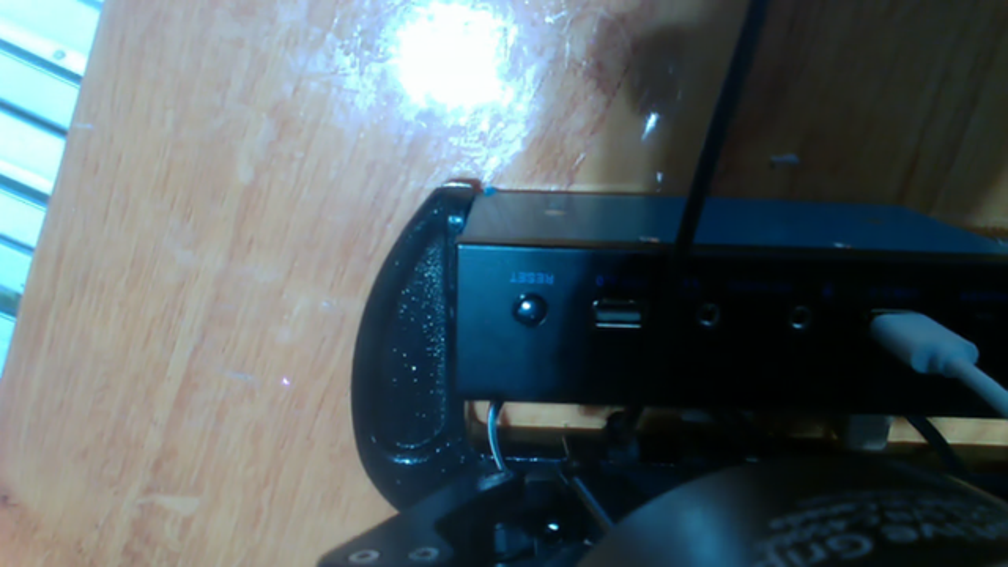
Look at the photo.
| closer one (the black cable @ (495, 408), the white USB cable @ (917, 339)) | The white USB cable |
